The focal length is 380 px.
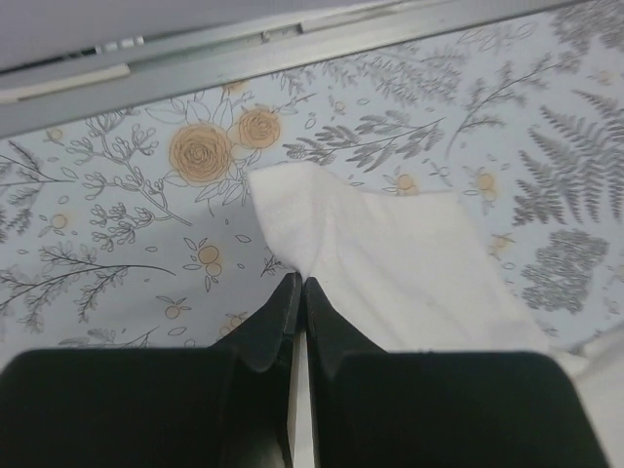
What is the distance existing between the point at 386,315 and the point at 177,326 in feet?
0.425

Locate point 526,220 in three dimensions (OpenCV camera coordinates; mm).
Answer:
(156, -12, 267)

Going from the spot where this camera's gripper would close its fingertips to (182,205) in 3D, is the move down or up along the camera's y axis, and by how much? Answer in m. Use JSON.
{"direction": "up", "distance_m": 0.038}

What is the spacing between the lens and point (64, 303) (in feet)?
0.763

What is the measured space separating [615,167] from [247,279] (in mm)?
277

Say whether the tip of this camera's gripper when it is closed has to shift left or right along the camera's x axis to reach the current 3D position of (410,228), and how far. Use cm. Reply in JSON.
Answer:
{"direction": "right", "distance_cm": 7.1}

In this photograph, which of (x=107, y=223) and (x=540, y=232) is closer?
(x=107, y=223)

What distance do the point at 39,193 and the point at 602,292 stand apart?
385 mm

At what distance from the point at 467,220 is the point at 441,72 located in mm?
105

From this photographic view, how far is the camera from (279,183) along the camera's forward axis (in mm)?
209

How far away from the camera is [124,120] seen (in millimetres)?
241

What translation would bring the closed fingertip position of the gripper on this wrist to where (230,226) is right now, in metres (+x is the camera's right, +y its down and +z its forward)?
(-0.046, -0.025, 0.096)

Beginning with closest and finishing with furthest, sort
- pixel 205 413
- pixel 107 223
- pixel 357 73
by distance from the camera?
pixel 205 413 → pixel 107 223 → pixel 357 73

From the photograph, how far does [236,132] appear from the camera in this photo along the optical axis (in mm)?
249

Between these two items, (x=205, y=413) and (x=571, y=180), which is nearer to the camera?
(x=205, y=413)

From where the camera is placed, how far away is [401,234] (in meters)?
0.246

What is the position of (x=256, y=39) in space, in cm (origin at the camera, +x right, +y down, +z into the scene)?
(-3.2, -13.4, 25.6)

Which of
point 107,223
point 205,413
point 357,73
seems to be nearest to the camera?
point 205,413

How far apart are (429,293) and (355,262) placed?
0.057 meters

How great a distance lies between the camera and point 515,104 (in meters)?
0.270

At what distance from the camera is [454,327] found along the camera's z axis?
24.6 centimetres

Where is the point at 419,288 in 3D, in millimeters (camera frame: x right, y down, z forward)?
(74, 32, 243)

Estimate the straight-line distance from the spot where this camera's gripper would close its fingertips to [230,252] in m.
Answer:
0.106

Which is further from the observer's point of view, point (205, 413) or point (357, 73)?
point (357, 73)

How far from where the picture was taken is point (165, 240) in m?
0.241

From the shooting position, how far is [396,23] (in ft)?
0.869

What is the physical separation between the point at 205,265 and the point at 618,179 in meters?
0.301
